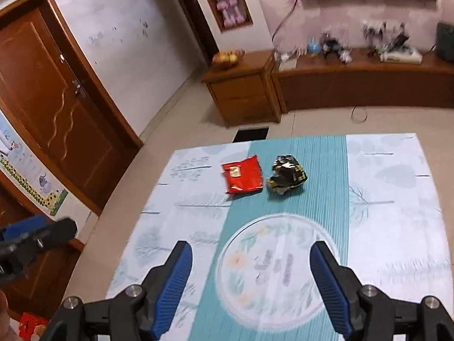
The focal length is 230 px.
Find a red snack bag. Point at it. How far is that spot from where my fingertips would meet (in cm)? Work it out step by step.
Where the fingertips would meet: at (252, 247), depth ≈ 12.9 cm
Red snack bag: at (244, 175), depth ≈ 48.2 cm
Ahead = object depth − fingertip depth = 48.2 − 12.9 = 35.3 cm
Right of the fingertips ≈ -1.4 cm
Down from the fingertips ≈ -5.4 cm
Distance = √(ahead² + right² + down²) = √(35.3² + (-1.4)² + (-5.4)²) = 35.7 cm
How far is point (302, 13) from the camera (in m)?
1.383
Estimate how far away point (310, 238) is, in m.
0.358
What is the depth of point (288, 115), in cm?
170.8
